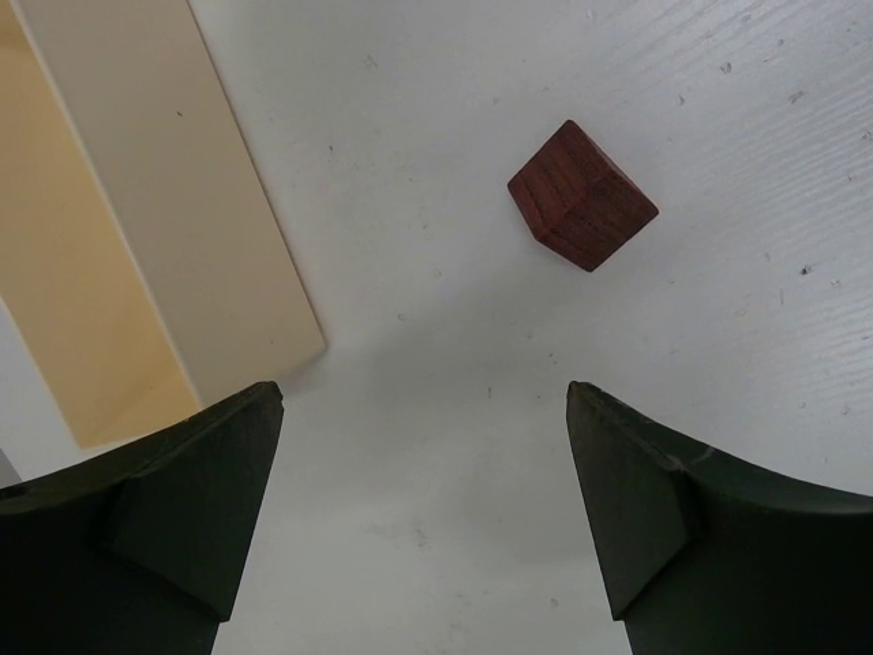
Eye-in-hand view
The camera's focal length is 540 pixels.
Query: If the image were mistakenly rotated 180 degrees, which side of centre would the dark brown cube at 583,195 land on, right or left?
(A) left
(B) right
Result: (A) left
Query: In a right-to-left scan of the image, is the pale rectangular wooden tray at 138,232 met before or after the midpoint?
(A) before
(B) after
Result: (B) after
